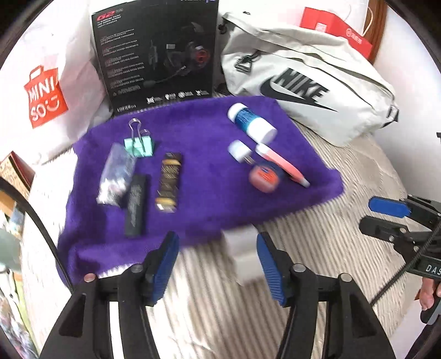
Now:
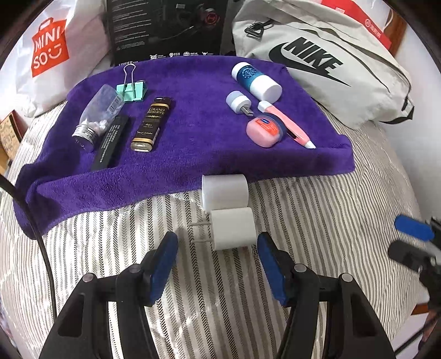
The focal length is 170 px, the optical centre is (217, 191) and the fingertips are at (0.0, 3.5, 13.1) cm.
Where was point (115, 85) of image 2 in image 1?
[123, 140]
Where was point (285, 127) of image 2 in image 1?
[282, 171]
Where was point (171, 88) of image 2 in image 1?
[176, 138]
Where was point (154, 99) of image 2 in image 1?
[164, 155]
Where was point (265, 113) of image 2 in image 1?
[264, 161]
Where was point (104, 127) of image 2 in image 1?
[124, 187]
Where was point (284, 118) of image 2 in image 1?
[281, 161]
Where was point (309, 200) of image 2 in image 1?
[305, 230]
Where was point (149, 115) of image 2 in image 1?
[165, 174]
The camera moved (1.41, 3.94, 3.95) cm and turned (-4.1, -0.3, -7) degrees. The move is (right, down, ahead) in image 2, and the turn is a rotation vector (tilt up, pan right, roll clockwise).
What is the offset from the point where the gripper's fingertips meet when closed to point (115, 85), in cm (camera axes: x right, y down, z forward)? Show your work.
Same point in image 1: (123, 140)
Lens distortion: too large to triangulate
Depth by eye ≈ 18.4 cm
Right of the camera ≈ -15.6 cm
Down from the camera ≈ -16.1 cm
Offset = (right, down, depth) − fingertips = (-15.6, -16.1, 18.4) − (0.0, 3.5, 13.1) = (-15.6, -19.6, 5.3) cm
Would closing now pinch that exact spot? no
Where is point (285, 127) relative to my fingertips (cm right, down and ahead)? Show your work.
Same point in image 1: (282, 171)
Lens distortion: too large to triangulate
Depth by eye ≈ 16.1 cm
Right of the camera ≈ 7.2 cm
Down from the camera ≈ -6.8 cm
Offset = (right, down, depth) − fingertips = (7.2, -6.8, 16.1) − (0.0, 3.5, 13.1) = (7.2, -10.3, 3.0) cm
Would closing now pinch that exact spot? no
